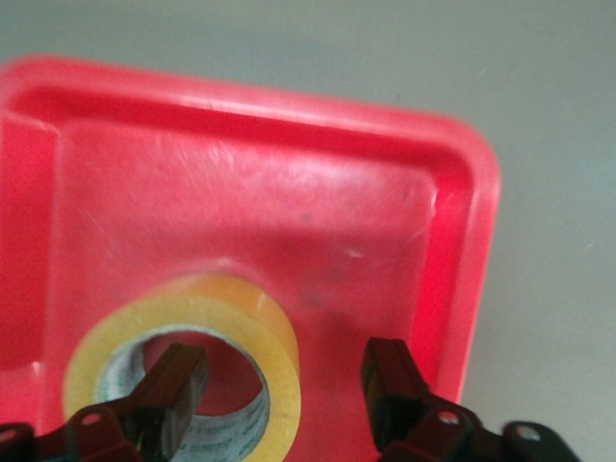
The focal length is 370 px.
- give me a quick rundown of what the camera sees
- A red tray with rounded corners sits on a plain grey surface, with a roll of yellowish tape inside it. Two black gripper fingers come in from the bottom edge, and the left one overlaps the hole of the roll. The image is a bit blurry.
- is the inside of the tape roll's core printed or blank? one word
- Printed
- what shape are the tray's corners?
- They're rounded.
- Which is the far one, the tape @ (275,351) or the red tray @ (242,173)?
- the red tray
